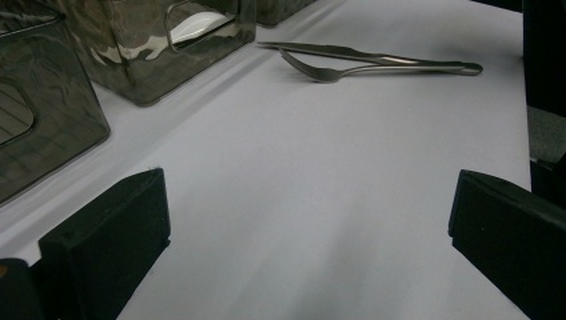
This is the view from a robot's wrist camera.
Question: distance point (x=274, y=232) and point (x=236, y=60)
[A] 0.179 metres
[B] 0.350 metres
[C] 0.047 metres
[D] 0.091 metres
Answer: [A] 0.179 metres

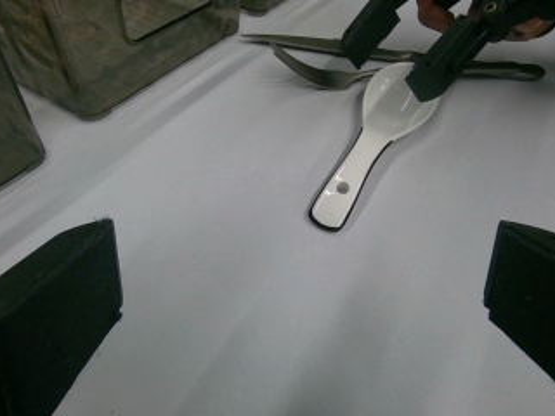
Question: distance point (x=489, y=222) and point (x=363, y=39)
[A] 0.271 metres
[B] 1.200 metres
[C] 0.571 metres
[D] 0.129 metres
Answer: [D] 0.129 metres

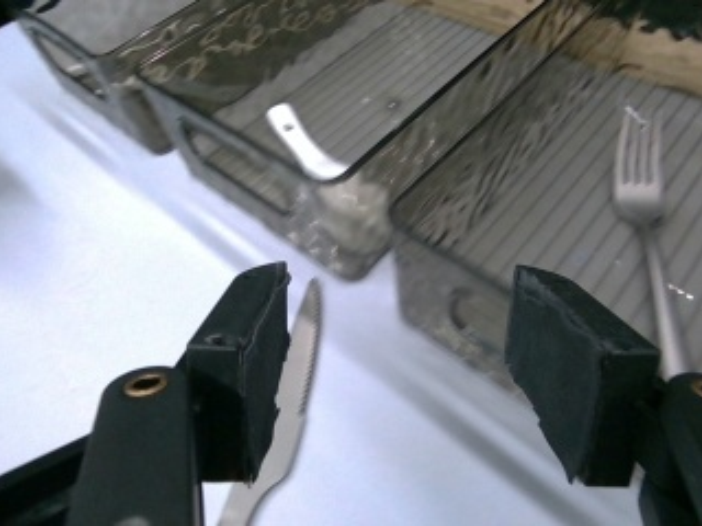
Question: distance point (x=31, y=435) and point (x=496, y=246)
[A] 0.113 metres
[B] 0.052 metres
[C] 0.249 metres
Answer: [C] 0.249 metres

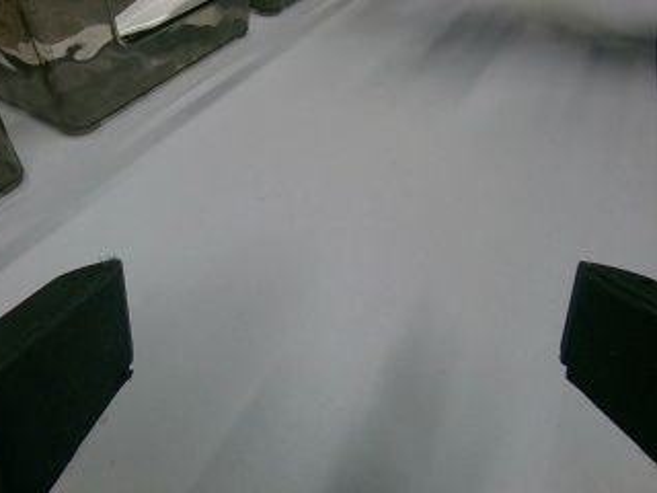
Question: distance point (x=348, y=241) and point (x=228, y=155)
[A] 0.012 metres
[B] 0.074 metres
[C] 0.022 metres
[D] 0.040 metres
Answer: [B] 0.074 metres

